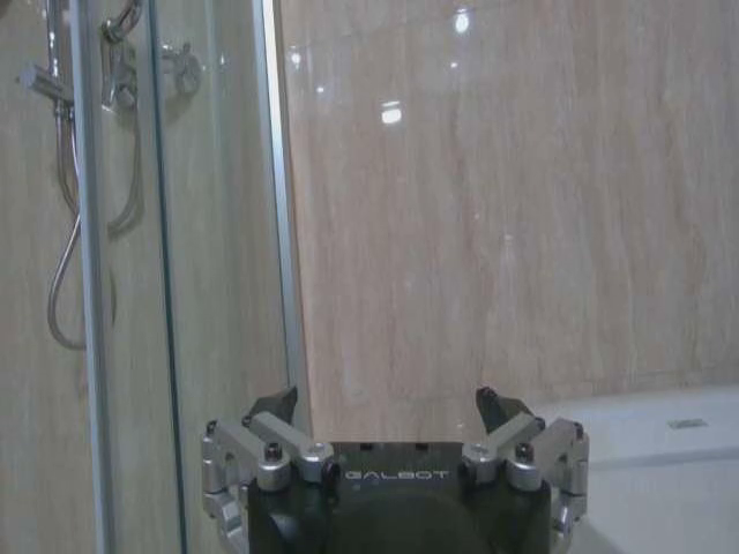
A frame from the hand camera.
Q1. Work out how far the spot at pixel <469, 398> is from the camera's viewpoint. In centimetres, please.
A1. 78.1

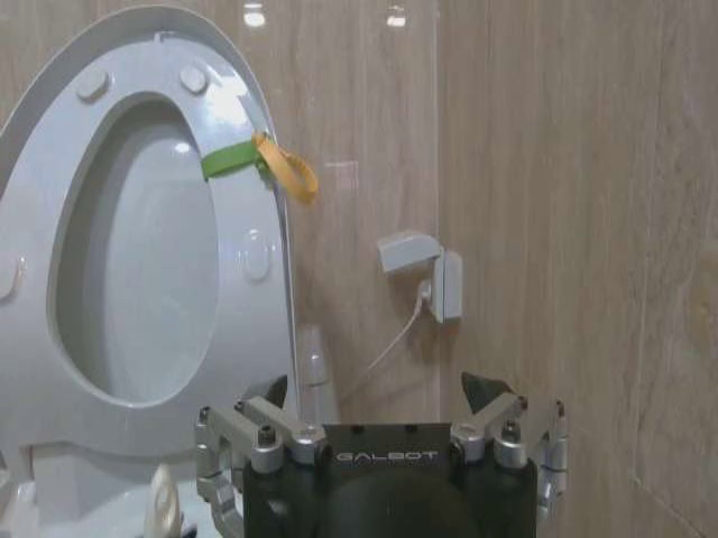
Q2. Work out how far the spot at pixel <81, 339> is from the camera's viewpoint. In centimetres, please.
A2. 47.0

